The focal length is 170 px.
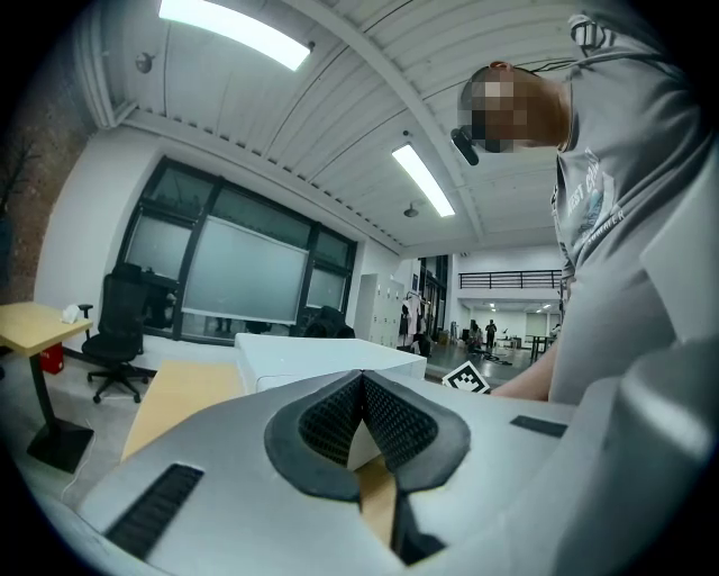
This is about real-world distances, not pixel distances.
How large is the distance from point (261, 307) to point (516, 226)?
4607mm

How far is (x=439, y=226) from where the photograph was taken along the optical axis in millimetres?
3057

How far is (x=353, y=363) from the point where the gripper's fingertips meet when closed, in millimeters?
262

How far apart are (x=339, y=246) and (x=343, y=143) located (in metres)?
2.10

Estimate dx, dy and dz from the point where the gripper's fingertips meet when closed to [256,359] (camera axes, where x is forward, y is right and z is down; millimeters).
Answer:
(147, -193, 72)

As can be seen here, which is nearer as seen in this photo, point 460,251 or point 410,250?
point 460,251

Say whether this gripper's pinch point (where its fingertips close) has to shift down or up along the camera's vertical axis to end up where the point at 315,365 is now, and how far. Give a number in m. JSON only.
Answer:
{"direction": "down", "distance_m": 0.094}

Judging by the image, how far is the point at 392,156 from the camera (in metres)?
1.74

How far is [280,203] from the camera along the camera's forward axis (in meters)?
2.46

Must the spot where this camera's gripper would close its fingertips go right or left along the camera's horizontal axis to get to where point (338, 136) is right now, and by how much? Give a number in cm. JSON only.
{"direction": "left", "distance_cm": 27.5}

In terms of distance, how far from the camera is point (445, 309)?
5771mm

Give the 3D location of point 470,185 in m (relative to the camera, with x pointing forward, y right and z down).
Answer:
(1.841, 1.438, -1.374)

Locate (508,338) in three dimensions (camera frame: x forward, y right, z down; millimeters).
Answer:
(5289, 5700, 1967)

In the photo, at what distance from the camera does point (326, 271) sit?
125.99 inches

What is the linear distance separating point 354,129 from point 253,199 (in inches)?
73.33

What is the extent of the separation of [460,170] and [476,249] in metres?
2.04

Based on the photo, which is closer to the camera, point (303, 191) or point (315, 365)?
point (315, 365)

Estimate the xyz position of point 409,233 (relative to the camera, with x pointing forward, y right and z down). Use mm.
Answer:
(3579, 1039, -1203)

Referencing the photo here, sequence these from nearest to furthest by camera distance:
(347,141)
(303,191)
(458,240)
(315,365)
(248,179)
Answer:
1. (315,365)
2. (347,141)
3. (248,179)
4. (303,191)
5. (458,240)

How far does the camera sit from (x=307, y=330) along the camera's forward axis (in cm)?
116.8

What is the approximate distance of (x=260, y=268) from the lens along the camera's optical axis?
2.38 m

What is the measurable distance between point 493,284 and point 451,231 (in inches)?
154.70

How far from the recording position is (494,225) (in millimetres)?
2554

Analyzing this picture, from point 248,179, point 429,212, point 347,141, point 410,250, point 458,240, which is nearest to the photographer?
point 347,141

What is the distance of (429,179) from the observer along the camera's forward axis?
5.062 ft

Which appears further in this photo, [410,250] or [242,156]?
[410,250]

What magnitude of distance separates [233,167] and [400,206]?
260.2 cm
